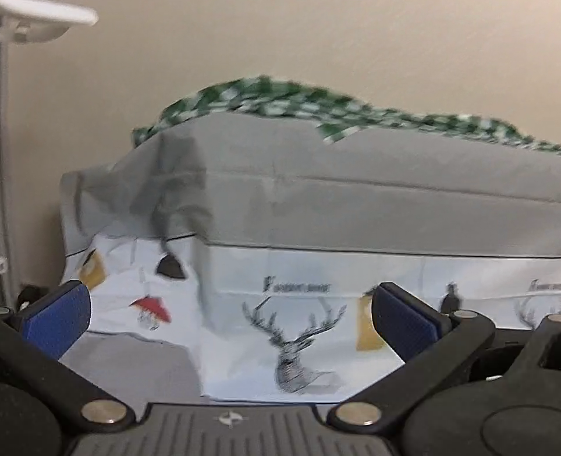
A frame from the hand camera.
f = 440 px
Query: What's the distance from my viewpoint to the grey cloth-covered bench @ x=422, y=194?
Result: 82.7 centimetres
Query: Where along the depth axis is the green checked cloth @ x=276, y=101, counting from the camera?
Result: 86.4 centimetres
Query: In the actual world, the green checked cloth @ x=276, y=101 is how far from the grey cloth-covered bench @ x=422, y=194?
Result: 34.8 centimetres
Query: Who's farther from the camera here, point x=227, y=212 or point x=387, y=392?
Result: point x=227, y=212
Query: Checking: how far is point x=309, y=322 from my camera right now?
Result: 82.6 centimetres
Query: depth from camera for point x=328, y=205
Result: 80.5 centimetres
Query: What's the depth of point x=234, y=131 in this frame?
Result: 78.8 centimetres
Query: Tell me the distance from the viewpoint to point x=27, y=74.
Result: 86.5 centimetres
